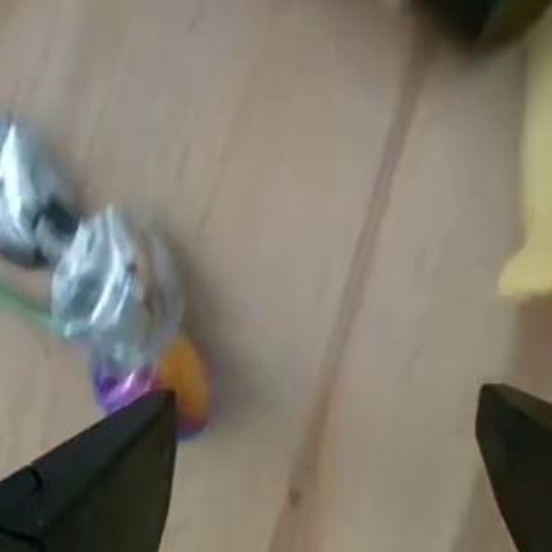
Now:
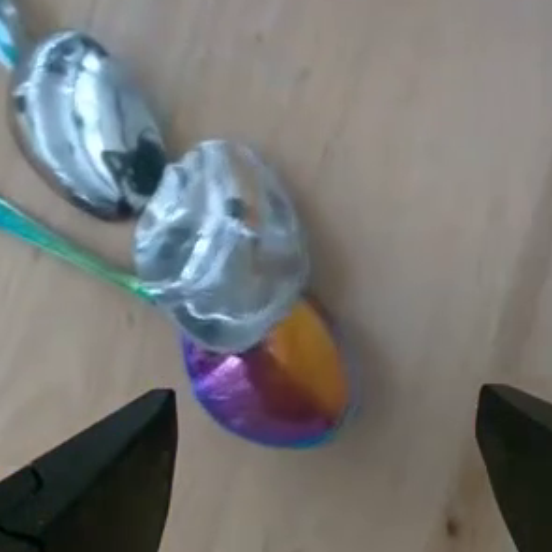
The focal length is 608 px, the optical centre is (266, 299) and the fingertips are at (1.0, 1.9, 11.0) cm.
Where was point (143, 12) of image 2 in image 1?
[56, 100]
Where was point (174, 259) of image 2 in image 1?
[85, 303]
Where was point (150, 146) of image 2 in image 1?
[60, 209]
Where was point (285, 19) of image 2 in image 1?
[171, 114]
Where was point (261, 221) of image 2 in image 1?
[149, 275]
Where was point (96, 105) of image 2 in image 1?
[16, 174]
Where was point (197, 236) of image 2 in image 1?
[103, 286]
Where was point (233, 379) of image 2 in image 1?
[129, 396]
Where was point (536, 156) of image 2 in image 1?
[350, 228]
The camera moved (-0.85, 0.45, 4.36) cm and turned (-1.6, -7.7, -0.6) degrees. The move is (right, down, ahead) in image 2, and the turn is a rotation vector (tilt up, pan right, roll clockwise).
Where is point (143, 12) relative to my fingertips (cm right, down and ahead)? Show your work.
Match in image 1: (56, 100)
Lens distortion: small
Corrected for the turn = (56, 100) rotated by (1.6, 7.7, 0.6) degrees = (144, 87)
Parallax in y = 87 - 12 = 75 px
Pixels from centre = 87 - 299 = -212 px
Depth = (focal length * move down - pixels from centre * move ahead) / parallax = (608 * 0.45 - (-212) * 4.36) / 75 = (273.6 - (-924.32)) / 75 = 1197.92 / 75 = 16.0 cm
Right of the camera = (x - centre x) * depth / focal length = (143 - 266) * 16.0 / 608 = -3.2 cm
Down from the camera = (y - centre y) * depth / focal length = (12 - 299) * 16.0 / 608 = -7.6 cm
From the fingertips = (right, down, depth) - fingertips = (-3.2, -7.6, 16.0) - (1.0, 1.9, 11.0) = (-4.2, -9.5, 5.0) cm
Between the fingers? no
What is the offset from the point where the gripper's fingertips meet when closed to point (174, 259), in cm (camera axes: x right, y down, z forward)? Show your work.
Match in image 1: (85, 303)
Lens distortion: small
Corrected for the turn = (85, 303) rotated by (1.6, 7.7, 0.6) degrees = (171, 285)
Parallax in y = 285 - 259 = 26 px
Pixels from centre = 285 - 299 = -14 px
Depth = (focal length * move down - pixels from centre * move ahead) / parallax = (608 * 0.45 - (-14) * 4.36) / 26 = (273.6 - (-61.04)) / 26 = 334.64 / 26 = 12.9 cm
Right of the camera = (x - centre x) * depth / focal length = (174 - 266) * 12.9 / 608 = -2.0 cm
Down from the camera = (y - centre y) * depth / focal length = (259 - 299) * 12.9 / 608 = -0.8 cm
From the fingertips = (right, down, depth) - fingertips = (-2.0, -0.8, 12.9) - (1.0, 1.9, 11.0) = (-3.0, -2.7, 1.9) cm
Between the fingers? no
